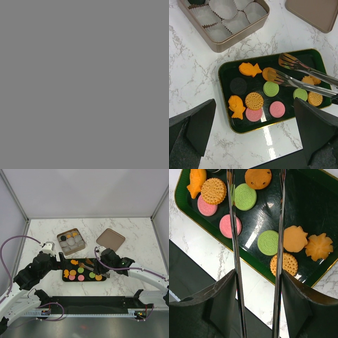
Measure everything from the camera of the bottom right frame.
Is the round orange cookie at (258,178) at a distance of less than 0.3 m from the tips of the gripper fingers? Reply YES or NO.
YES
